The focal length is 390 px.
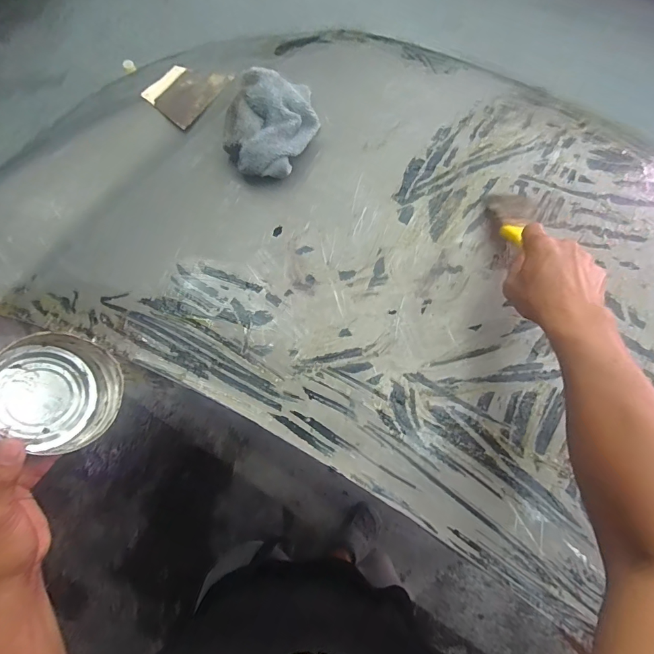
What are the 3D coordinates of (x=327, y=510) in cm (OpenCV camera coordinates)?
(0.1, 59.0, 126.6)

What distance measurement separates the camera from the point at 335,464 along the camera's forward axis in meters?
0.460

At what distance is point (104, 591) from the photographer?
3.945ft

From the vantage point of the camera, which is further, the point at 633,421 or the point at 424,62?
the point at 424,62

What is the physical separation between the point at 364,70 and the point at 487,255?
0.384 meters

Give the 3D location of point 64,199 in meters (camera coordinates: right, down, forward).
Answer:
(-0.383, -0.185, 0.573)

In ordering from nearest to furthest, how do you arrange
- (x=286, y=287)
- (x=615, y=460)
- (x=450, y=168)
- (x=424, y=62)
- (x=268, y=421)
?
(x=615, y=460), (x=268, y=421), (x=286, y=287), (x=450, y=168), (x=424, y=62)

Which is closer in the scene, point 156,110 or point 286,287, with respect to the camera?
point 286,287

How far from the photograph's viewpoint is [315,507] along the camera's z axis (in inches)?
50.19

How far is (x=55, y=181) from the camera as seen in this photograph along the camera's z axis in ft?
1.909

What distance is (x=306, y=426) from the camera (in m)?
0.474

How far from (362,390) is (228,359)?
0.172 metres

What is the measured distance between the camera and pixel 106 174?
588 millimetres

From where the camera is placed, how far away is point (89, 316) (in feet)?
1.694

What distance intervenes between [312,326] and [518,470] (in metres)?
0.300

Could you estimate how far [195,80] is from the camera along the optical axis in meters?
0.649

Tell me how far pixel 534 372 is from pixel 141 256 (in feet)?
1.765

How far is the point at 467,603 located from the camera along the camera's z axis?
1.255 meters

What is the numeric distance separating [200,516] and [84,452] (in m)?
0.430

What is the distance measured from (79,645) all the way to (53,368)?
124.9 centimetres

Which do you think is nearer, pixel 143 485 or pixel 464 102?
pixel 464 102

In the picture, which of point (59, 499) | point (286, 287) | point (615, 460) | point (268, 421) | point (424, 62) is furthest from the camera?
point (59, 499)

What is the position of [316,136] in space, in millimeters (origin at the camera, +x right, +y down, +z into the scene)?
(-16, -286, 591)
